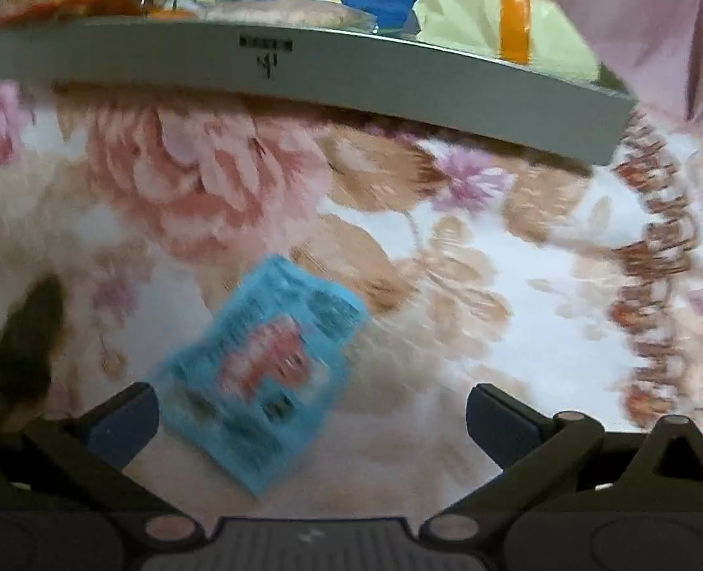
[request] How much extra distance from the camera does pixel [408, 293] have compared with pixel [371, 73]? Answer in cm. Number only.
[reply] 3.4
[request] Measure the straight-line distance from pixel [530, 477] to pixel [106, 34]. Answer in cm. Number only.
[reply] 23.5
[request] What is the depth value of pixel [572, 206]? Answer in cm. Number only.
[reply] 21.4
[request] From pixel [408, 293], how far is pixel [60, 200]? Answer in cm. Number only.
[reply] 19.5
[request] Give an estimate of the distance between pixel [371, 73] and pixel [572, 206]. Answer in cm. Number only.
[reply] 11.4
[request] For this image, determine the depth of pixel [498, 46]. Answer in cm. Number only.
[reply] 18.1
[request] So how far away from us is pixel [530, 477] in this picture? Answer in cm. Number only.
[reply] 7.0
